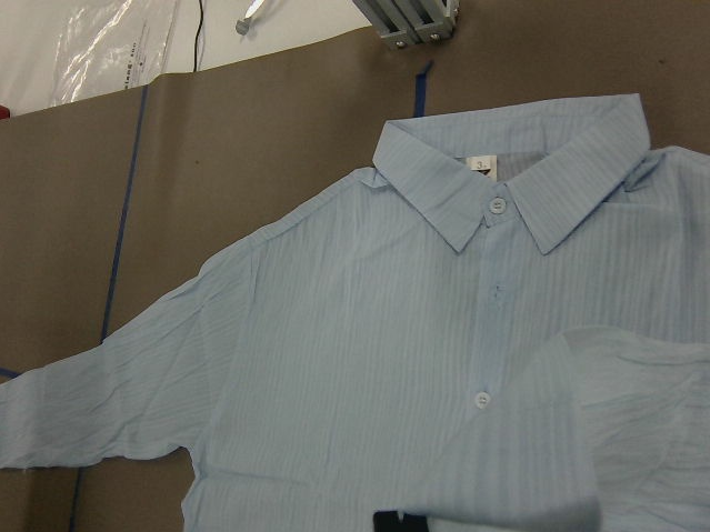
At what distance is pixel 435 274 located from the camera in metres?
0.420

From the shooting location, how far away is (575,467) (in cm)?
17.4

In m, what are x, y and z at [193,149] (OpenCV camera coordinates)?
(-0.188, -0.137, 0.601)

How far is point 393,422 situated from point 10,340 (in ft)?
2.007

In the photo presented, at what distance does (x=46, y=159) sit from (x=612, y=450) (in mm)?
817

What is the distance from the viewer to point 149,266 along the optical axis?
1.986 ft

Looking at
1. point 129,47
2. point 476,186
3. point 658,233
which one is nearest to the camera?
point 658,233

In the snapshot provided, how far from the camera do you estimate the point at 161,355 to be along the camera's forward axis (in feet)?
1.857

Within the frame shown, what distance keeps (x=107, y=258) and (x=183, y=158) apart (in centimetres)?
16.7

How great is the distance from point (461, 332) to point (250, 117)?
0.334 m

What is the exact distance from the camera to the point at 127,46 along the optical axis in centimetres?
89.0

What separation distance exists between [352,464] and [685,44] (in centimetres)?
39.9

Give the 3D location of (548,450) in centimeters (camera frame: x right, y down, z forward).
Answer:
(6.8, 6.5, 18.0)

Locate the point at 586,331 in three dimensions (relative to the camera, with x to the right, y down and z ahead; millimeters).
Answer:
(159, 45, 353)

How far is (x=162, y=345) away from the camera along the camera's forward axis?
22.40 inches

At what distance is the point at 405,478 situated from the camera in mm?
400

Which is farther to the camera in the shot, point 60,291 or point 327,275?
point 60,291

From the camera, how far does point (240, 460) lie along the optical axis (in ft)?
1.591

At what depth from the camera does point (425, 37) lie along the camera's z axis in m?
0.446

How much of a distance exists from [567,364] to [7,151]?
93.2 cm

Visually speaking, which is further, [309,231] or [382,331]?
[309,231]

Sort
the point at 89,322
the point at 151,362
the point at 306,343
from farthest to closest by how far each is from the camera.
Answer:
1. the point at 89,322
2. the point at 151,362
3. the point at 306,343

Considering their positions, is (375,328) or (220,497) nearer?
(375,328)
